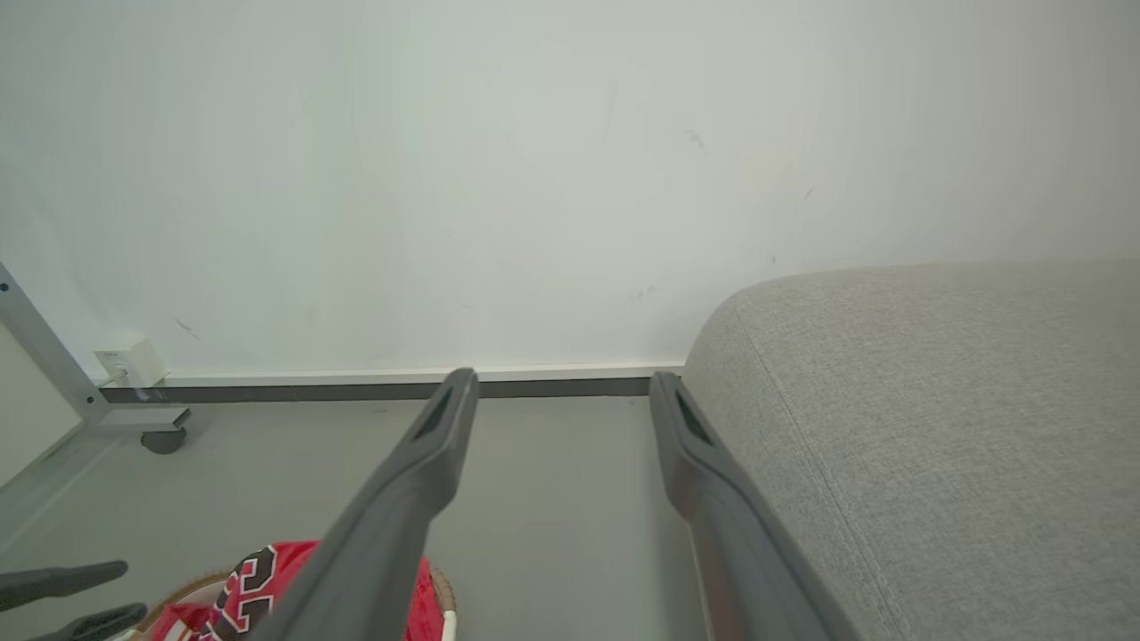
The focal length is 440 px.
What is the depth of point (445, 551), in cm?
58.1
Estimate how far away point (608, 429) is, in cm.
74.4
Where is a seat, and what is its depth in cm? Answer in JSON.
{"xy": [934, 428], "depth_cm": 22.8}
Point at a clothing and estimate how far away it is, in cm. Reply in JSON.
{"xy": [258, 579], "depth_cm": 39.1}
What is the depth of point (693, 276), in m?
0.670
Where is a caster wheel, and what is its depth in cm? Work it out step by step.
Position in the image: (165, 437)
Edge pixels: (141, 445), (186, 439)
Span in the image = √((186 − 141)² + (445 − 439)²) = 45 px
True span ≈ 7.6 cm
Distance = focal length × true span ÷ span in the image = 440 × 7.6 ÷ 45 = 74.3 cm
